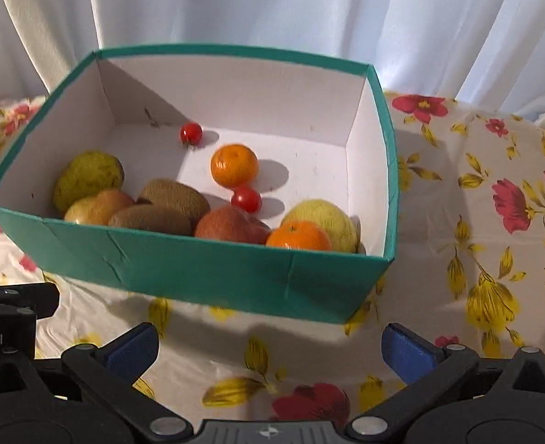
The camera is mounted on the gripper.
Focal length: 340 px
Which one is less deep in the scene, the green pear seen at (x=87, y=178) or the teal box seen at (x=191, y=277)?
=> the teal box
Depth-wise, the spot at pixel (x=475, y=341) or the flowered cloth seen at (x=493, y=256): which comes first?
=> the spot at pixel (x=475, y=341)
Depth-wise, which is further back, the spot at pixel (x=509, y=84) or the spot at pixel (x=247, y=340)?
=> the spot at pixel (x=509, y=84)
